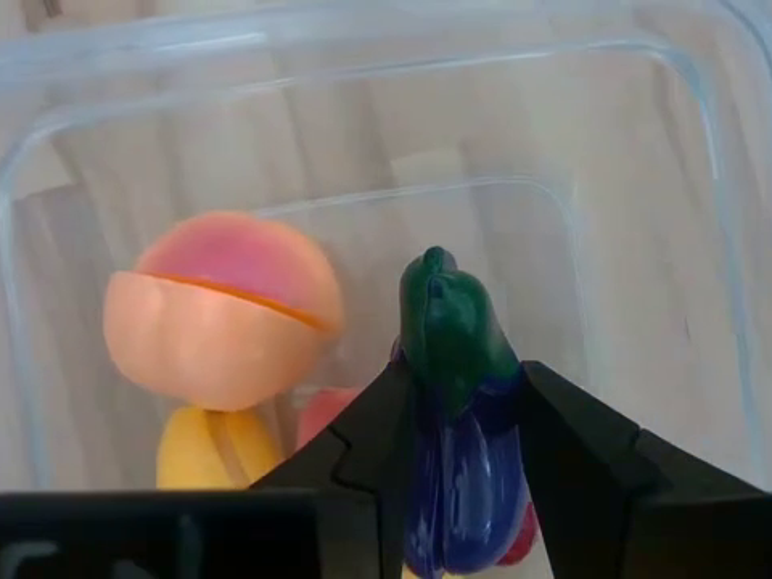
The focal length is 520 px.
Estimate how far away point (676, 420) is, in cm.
16.7
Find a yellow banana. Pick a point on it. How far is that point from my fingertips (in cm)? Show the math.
Where the fingertips would meet: pixel (475, 384), depth ≈ 10.9 cm
Yellow banana: pixel (213, 451), depth ≈ 13.7 cm
Ahead = object depth - fingertip depth = 13.7 - 10.9 = 2.8 cm
Right of the fingertips ≈ -6.7 cm
Down from the fingertips ≈ 2.3 cm
Distance = sqrt(ahead^2 + right^2 + down^2) = sqrt(2.8^2 + (-6.7)^2 + 2.3^2) = 7.6 cm
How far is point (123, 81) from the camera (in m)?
0.17
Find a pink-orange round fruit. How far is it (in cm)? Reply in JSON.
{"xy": [221, 306], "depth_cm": 11.9}
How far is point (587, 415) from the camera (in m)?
0.08
